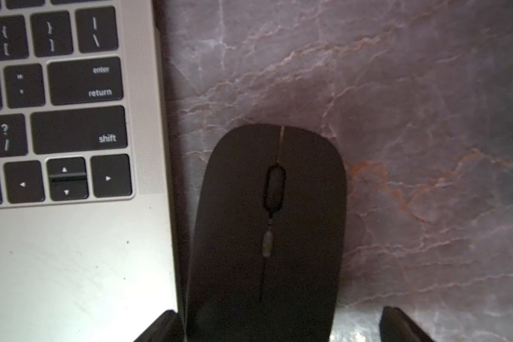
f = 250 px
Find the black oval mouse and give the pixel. (x=266, y=253)
